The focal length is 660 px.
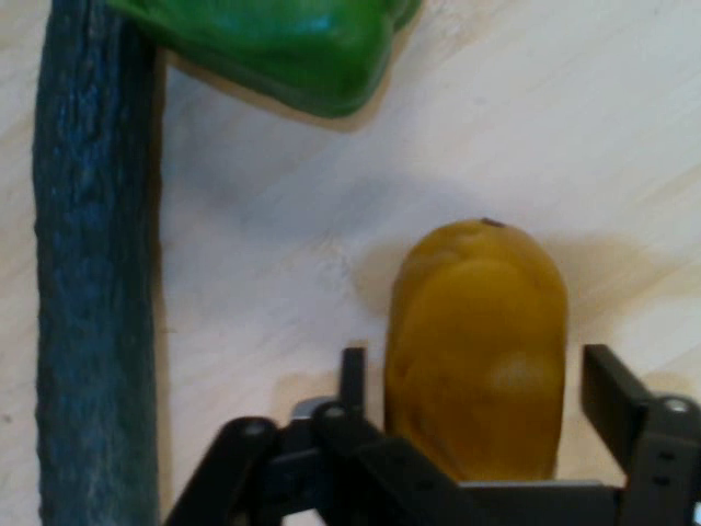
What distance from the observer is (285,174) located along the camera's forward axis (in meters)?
0.228

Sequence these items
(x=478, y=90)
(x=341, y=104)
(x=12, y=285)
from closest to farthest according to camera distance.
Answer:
1. (x=341, y=104)
2. (x=478, y=90)
3. (x=12, y=285)

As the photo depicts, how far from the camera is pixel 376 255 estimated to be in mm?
224

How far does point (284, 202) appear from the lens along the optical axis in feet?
0.749

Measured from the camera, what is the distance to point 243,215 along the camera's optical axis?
23.1 cm

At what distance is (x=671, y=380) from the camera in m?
0.210

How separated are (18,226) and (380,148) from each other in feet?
0.449

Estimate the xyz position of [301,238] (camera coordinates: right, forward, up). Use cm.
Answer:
(-1.7, 22.8, 0.8)

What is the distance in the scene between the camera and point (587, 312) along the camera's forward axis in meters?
0.213

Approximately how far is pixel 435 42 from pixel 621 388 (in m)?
0.124

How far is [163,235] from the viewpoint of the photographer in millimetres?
236

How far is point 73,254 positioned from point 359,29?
0.113m

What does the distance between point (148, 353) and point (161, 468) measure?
0.048 metres

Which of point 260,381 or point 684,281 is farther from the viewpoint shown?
point 260,381

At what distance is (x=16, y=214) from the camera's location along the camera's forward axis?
9.67 inches

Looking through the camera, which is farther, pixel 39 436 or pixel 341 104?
pixel 39 436

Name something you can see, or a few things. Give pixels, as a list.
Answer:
- yellow-orange fruit (478, 346)

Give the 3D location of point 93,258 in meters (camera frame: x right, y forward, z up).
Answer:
(-0.081, 0.211, 0.001)
